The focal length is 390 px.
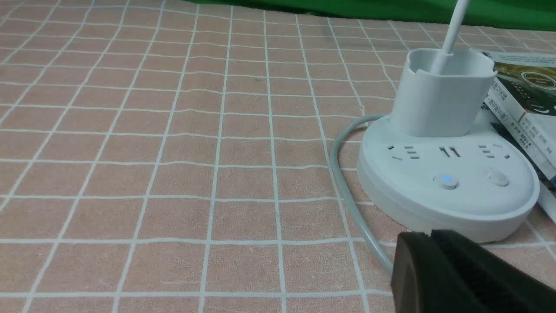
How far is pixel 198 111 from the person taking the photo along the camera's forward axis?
15.58 inches

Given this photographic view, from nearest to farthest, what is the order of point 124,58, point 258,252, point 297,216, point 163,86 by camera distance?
point 258,252
point 297,216
point 163,86
point 124,58

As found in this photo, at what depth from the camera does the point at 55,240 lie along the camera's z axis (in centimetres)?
26.5

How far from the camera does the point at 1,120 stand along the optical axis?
1.193ft

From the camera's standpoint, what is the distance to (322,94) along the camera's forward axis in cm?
43.5

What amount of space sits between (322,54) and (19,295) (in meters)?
0.416

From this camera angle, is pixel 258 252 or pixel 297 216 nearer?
pixel 258 252

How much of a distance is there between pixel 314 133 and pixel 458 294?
0.296 m

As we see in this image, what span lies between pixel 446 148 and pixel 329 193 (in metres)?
0.101

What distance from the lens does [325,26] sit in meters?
0.588

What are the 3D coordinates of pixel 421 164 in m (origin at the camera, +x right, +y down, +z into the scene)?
(0.108, 0.002, 0.300)

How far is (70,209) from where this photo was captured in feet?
0.940

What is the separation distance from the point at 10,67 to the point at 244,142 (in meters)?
0.296

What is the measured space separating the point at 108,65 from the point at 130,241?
269mm

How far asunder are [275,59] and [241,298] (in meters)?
0.335

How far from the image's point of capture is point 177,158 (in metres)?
0.338

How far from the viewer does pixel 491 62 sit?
1.037 ft

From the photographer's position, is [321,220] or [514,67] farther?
[514,67]

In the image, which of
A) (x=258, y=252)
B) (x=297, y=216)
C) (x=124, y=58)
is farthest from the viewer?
(x=124, y=58)

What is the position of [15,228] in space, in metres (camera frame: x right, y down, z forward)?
(-0.182, 0.046, 0.271)

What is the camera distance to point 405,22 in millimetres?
620

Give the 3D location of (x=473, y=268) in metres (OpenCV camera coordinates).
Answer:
(0.047, 0.026, 0.095)

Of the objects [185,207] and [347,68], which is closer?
[185,207]
